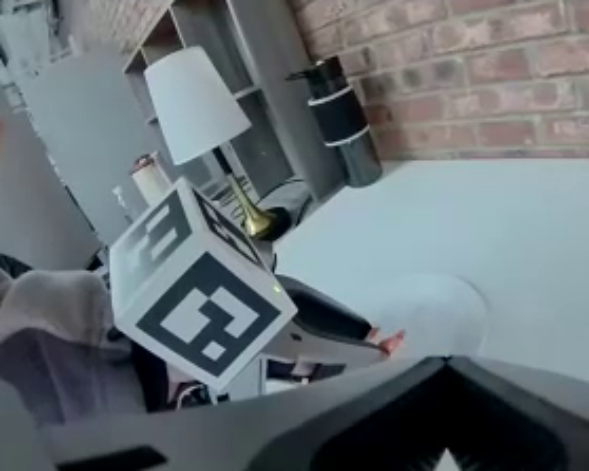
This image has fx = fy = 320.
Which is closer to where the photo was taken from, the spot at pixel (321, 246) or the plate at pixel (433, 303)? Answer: Between the spot at pixel (321, 246) and the plate at pixel (433, 303), the one more in the foreground is the plate at pixel (433, 303).
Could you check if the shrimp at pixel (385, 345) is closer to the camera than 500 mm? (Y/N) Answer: Y.
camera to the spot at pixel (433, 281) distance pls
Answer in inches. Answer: The depth of the spot at pixel (433, 281) is 12.6 in.
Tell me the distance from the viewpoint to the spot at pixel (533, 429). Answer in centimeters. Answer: Looking through the camera, the spot at pixel (533, 429) is about 5.4 cm away.
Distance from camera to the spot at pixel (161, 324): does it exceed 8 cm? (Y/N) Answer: Y.
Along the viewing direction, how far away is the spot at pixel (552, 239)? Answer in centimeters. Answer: The spot at pixel (552, 239) lies at roughly 27.7 cm from the camera.
